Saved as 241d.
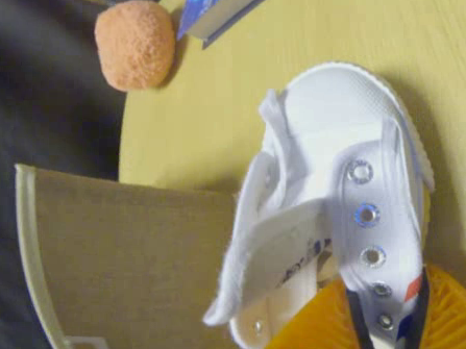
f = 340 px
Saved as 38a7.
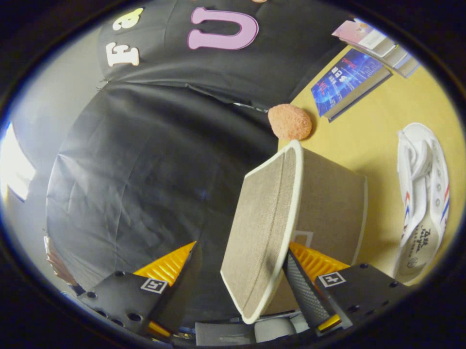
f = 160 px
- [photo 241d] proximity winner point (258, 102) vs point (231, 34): Point (258, 102).
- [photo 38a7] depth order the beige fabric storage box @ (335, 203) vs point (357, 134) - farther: Point (357, 134).
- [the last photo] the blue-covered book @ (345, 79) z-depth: 25 cm.
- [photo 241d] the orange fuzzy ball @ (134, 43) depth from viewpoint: 42 cm.
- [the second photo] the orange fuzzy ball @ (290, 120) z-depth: 44 cm.
